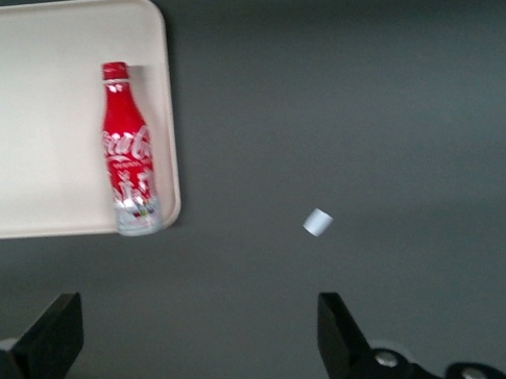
How far must I translate sideways so my jaws align with the bottle at x=129, y=152? Write "null" for anything that's not in the picture. 3.5 inches to the left
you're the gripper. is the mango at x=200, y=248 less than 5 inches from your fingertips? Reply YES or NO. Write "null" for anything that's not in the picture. null
